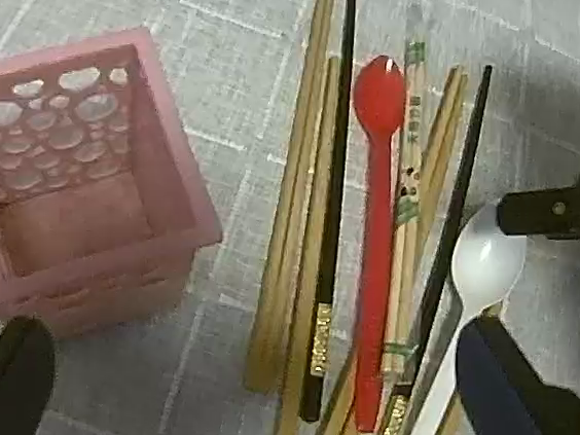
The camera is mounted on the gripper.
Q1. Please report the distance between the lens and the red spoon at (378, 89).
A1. 0.314 m.

